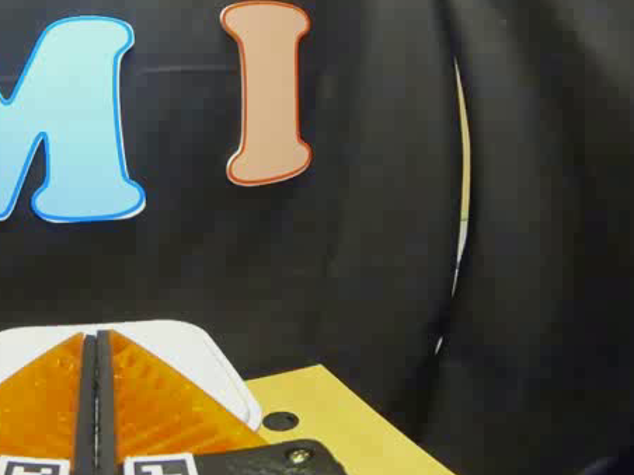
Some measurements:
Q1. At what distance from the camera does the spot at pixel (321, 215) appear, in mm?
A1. 747 millimetres

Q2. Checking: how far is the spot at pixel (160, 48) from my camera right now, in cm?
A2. 51.9 centimetres

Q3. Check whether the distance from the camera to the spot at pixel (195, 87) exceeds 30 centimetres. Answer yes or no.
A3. yes

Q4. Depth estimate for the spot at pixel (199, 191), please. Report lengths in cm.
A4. 61.0 centimetres

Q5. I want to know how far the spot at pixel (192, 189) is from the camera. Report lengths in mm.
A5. 603 millimetres

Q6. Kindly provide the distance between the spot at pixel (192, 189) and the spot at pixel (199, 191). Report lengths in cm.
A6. 1.1 centimetres

